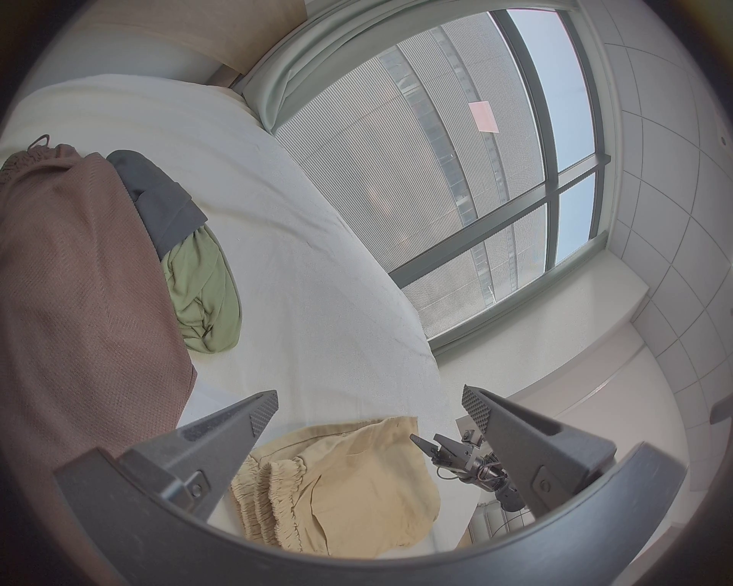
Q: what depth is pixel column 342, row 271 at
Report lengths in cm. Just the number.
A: 64.5
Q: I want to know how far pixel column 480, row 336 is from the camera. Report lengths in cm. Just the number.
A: 192.5
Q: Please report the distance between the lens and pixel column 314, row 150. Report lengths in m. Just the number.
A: 0.888
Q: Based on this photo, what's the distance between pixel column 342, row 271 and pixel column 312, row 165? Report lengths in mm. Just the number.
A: 727
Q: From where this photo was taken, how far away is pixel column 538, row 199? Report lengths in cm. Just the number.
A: 115.0
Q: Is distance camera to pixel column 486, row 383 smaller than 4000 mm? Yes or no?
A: yes
